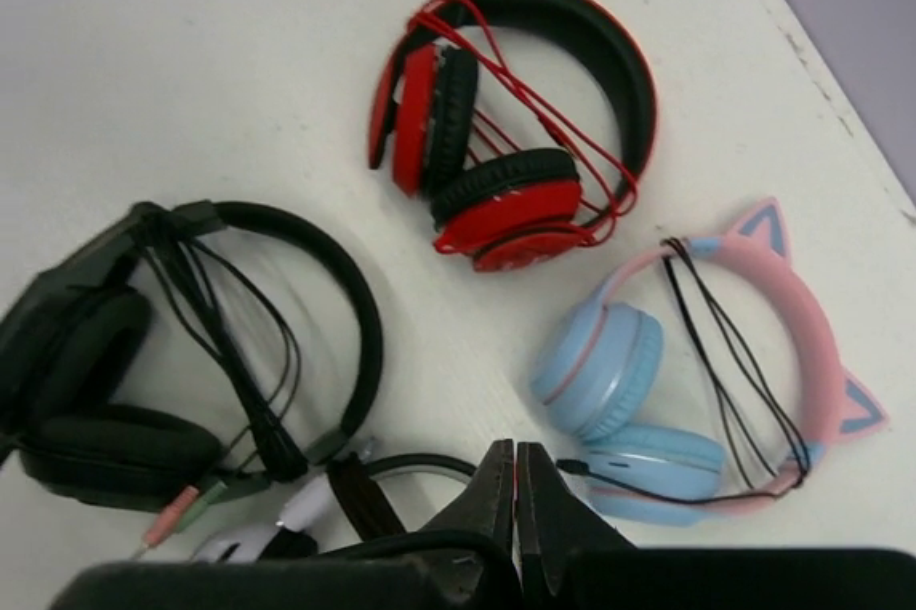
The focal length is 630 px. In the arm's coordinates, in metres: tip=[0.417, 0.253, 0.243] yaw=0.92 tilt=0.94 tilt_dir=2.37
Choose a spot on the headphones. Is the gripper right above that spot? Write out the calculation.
Headphones: pixel (503, 212)
Spot straight below the gripper: (451, 428)
Error right in the picture ≈ 0.022 m
Error up in the picture ≈ 0.115 m
Picture right, in the arm's axes = (cos(yaw), sin(yaw)) = (cos(0.92), sin(0.92)) = (0.606, 0.796)
Picture up, in the arm's axes = (-sin(yaw), cos(yaw)) = (-0.796, 0.606)
Move = error right * picture right + error up * picture up = 0.022 * (0.606, 0.796) + 0.115 * (-0.796, 0.606) = (-0.078, 0.087) m
Target = tip + move = (0.417, 0.253) + (-0.078, 0.087) = (0.339, 0.340) m
Distance to move = sqrt((-0.078)^2 + 0.087^2) = 0.117 m
Lined up (within 0.02 m)? 0.117 >= 0.02, so no
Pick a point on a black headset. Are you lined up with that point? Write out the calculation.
Black headset: pixel (72, 333)
Spot straight below the gripper: (451, 428)
Error right in the picture ≈ -0.190 m
Error up in the picture ≈ 0.049 m
Picture right, in the arm's axes = (cos(yaw), sin(yaw)) = (cos(0.92), sin(0.92)) = (0.606, 0.796)
Picture up, in the arm's axes = (-sin(yaw), cos(yaw)) = (-0.796, 0.606)
Move = error right * picture right + error up * picture up = -0.190 * (0.606, 0.796) + 0.049 * (-0.796, 0.606) = (-0.154, -0.122) m
Target = tip + move = (0.417, 0.253) + (-0.154, -0.122) = (0.263, 0.131) m
Distance to move = sqrt((-0.154)^2 + (-0.122)^2) = 0.196 m
Lined up (within 0.02 m)? 0.196 >= 0.02, so no
